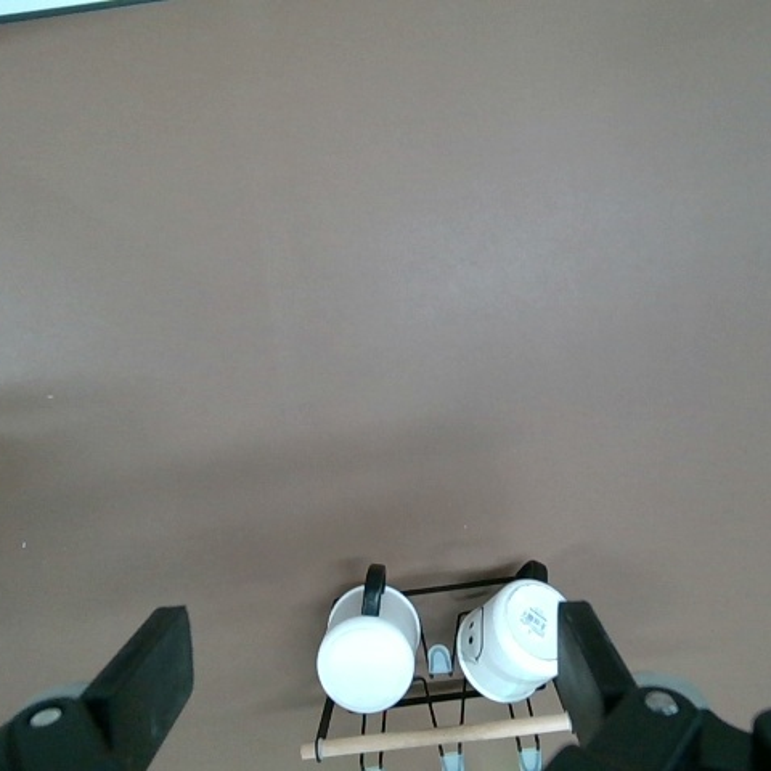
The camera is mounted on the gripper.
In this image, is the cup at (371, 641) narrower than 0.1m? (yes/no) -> Yes
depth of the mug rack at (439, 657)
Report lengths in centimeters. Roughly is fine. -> 57cm
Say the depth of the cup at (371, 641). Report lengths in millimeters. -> 554mm
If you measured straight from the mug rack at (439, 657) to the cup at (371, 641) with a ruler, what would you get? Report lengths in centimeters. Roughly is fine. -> 7cm
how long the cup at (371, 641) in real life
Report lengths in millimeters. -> 124mm
